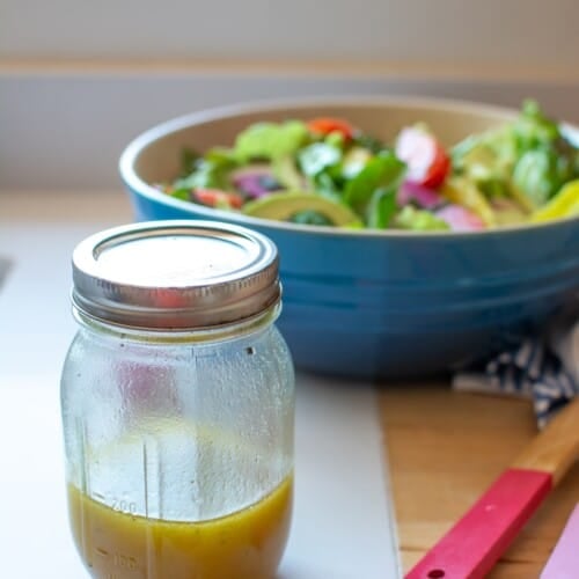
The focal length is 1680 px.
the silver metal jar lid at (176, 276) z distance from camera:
619 millimetres.
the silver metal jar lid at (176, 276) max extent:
74 millimetres.
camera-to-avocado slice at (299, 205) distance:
829 millimetres.
